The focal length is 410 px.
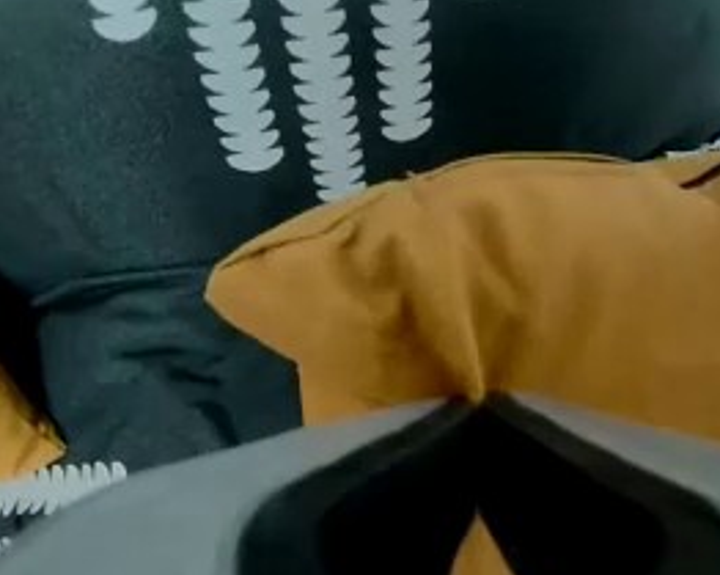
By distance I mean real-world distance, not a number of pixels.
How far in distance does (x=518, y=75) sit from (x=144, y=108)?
31.0 cm

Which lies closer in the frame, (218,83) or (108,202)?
(218,83)

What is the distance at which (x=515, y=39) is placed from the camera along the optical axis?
0.292 m

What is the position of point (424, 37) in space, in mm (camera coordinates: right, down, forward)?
(42, -194, 282)

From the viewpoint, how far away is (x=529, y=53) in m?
0.302

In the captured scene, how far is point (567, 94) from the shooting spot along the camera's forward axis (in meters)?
0.340

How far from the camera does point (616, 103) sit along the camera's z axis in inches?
14.04

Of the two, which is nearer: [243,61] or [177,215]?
[243,61]

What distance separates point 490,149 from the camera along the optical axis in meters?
0.376

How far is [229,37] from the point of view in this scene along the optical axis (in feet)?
0.860

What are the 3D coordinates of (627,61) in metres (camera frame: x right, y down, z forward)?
(0.268, -0.229, 0.320)

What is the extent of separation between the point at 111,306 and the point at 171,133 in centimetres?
19.1

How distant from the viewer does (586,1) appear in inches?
10.72

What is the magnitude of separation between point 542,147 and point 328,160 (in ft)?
0.733

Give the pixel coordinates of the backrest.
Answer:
(12, 136)

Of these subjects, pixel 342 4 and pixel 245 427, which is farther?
pixel 245 427

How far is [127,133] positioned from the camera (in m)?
0.298

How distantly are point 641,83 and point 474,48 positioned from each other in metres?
0.222
